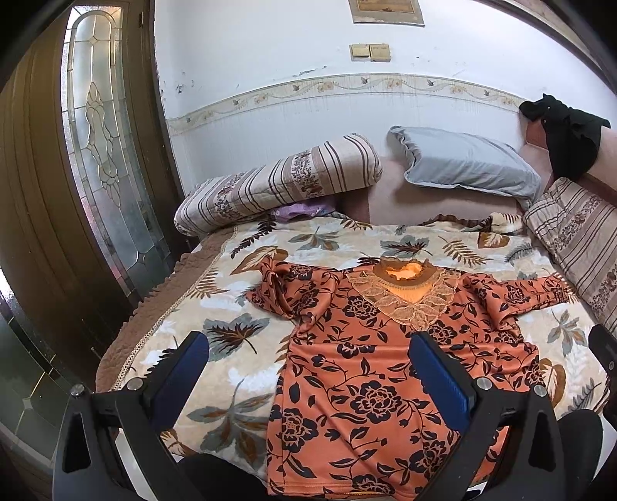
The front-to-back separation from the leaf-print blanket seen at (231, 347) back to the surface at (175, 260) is 0.693 meters.
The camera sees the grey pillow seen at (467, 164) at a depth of 0.591 meters.
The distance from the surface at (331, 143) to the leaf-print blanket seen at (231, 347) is 0.647 meters.
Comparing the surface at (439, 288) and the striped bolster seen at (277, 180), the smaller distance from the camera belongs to the surface at (439, 288).
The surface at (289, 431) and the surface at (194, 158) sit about 1.318 meters from each other.
